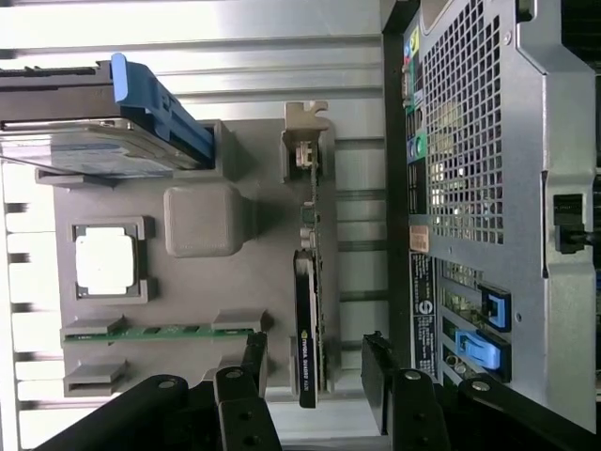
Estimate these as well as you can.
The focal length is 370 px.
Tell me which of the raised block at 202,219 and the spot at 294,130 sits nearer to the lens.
the raised block at 202,219
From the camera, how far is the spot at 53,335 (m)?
0.294 m
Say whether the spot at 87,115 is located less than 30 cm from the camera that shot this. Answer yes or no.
yes
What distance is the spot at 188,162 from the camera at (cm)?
22.4 cm
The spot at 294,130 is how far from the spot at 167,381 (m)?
0.115 m
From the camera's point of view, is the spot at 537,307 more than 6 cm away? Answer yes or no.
yes
